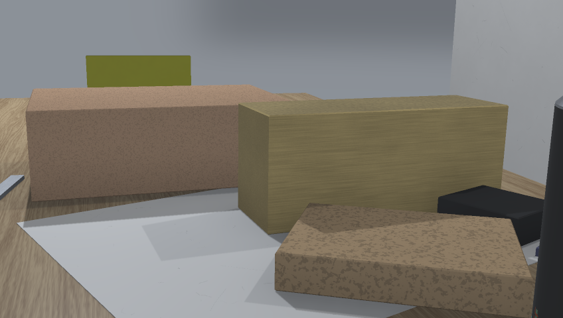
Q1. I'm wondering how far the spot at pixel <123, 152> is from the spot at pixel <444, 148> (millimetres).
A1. 254

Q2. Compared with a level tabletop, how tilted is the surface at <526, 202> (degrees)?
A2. 0

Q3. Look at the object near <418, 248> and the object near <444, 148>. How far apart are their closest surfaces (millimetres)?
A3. 6

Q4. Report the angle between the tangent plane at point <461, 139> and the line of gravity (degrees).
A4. 0

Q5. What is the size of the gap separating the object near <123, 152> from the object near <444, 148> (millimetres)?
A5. 56

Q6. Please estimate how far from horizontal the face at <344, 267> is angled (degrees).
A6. 90

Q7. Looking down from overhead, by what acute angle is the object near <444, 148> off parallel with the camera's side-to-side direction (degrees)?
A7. 21

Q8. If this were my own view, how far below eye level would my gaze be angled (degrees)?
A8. 13

